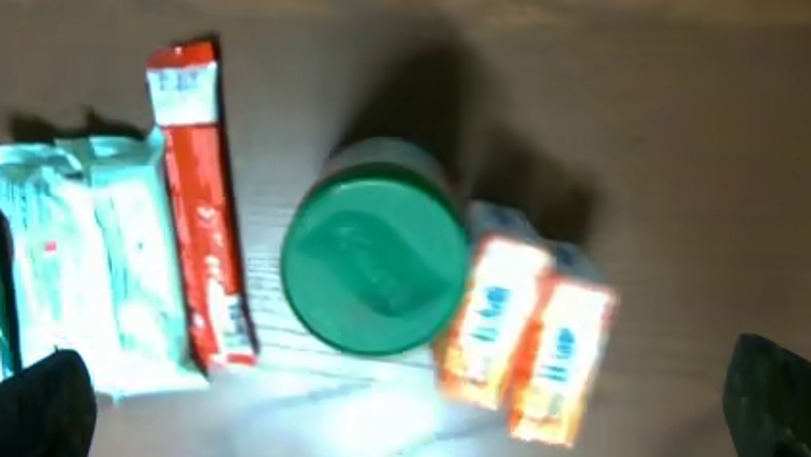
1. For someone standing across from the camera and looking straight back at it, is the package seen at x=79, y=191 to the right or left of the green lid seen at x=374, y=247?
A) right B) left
A
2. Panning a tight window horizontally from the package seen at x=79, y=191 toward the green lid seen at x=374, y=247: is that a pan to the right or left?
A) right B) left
A
